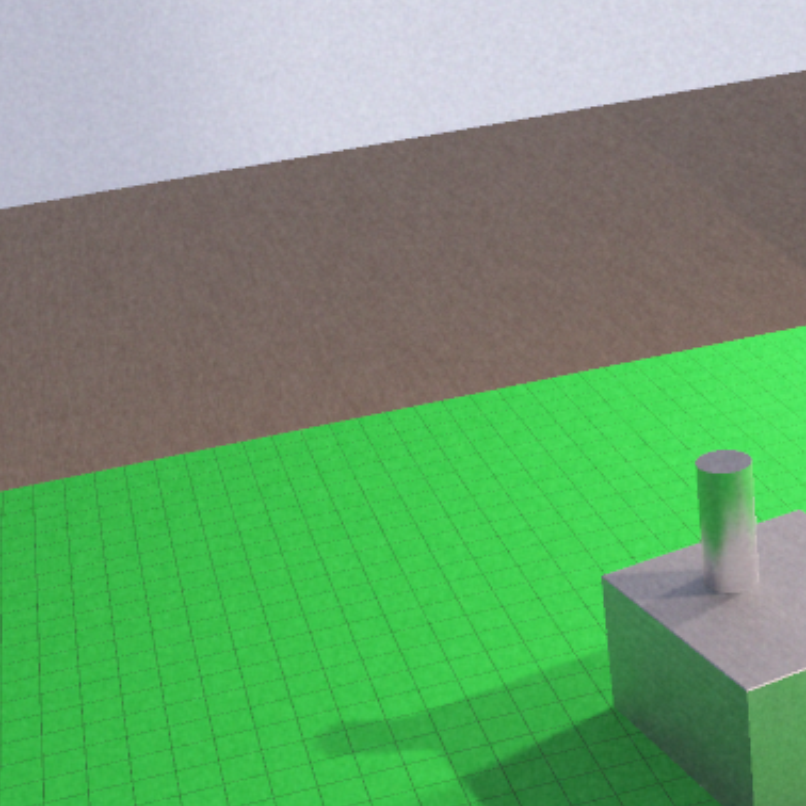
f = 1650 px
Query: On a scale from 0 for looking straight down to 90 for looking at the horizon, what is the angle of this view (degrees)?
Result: 68 deg
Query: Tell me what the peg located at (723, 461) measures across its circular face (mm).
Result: 24 mm
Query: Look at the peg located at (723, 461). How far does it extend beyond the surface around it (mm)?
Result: 58 mm
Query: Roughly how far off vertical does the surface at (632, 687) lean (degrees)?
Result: 0 deg
